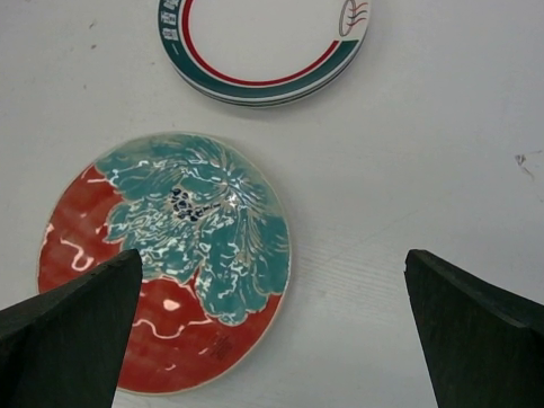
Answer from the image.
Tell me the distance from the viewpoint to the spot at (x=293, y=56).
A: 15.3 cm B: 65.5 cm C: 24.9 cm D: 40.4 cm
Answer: D
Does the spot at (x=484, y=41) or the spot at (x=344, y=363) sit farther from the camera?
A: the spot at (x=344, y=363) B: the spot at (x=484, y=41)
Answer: B
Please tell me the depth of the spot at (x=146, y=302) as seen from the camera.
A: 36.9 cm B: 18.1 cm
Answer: A
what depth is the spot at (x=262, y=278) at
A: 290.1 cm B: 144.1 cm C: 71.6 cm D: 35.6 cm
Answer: D
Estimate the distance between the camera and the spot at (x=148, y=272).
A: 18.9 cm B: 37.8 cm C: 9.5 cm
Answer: B
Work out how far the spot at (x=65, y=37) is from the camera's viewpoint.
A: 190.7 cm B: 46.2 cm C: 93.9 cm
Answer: B
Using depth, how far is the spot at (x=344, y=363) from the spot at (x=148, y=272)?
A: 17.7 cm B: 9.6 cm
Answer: A
